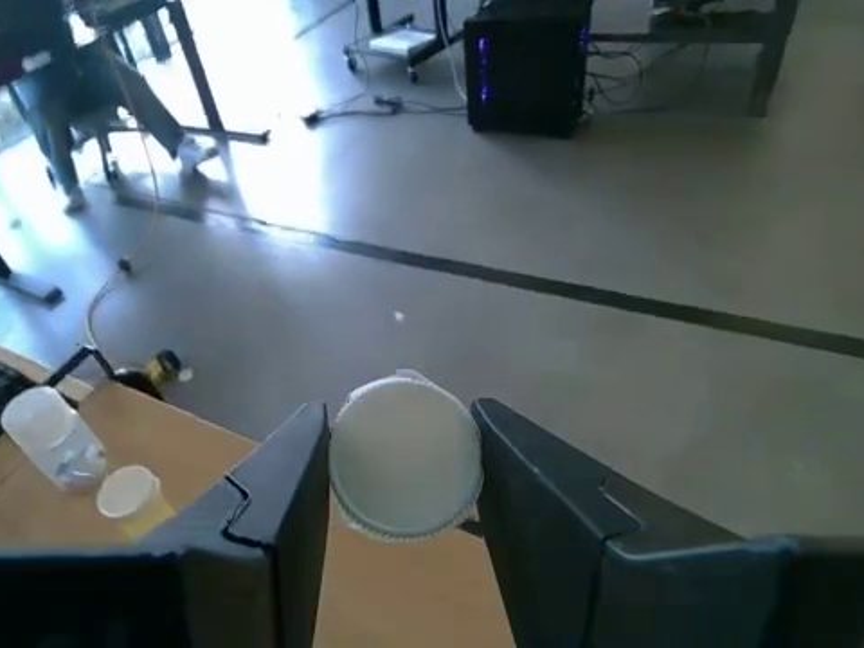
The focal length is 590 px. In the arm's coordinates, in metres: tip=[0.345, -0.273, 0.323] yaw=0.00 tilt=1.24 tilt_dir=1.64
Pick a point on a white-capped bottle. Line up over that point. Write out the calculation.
White-capped bottle: pixel (405, 458)
Where the gripper would land: (405, 424)
Error right in the picture ≈ 0.000 m
Error up in the picture ≈ -0.013 m
Picture right, in the arm's axes = (cos(yaw), sin(yaw)) = (cos(0.00), sin(0.00)) = (1.000, 0.000)
Picture up, in the arm's axes = (-sin(yaw), cos(yaw)) = (0.000, 1.000)
Move = error right * picture right + error up * picture up = 0.000 * (1.000, 0.000) + (-0.013) * (0.000, 1.000) = (0.000, -0.013) m
Goal = tip + move = (0.345, -0.273) + (0.000, -0.013) = (0.345, -0.286) m
Distance to move = sqrt(0.000^2 + (-0.013)^2) = 0.013 m
Already lined up (within 0.02 m)? 0.013 < 0.02, so yes
